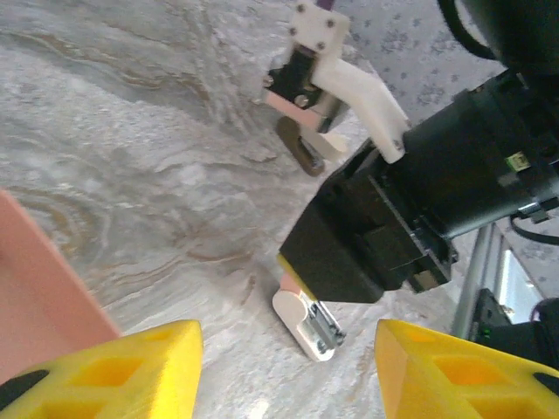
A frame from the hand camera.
The surface at (234, 267) or the surface at (408, 223): which one is nearer the camera?
the surface at (408, 223)
the depth at the surface at (65, 119)?
20.7 centimetres
I'm trying to figure out if the surface at (403, 72) or the surface at (450, 196) is closer to the camera. Which?
the surface at (450, 196)
Estimate the distance from the camera to the surface at (413, 264).
14.7 centimetres
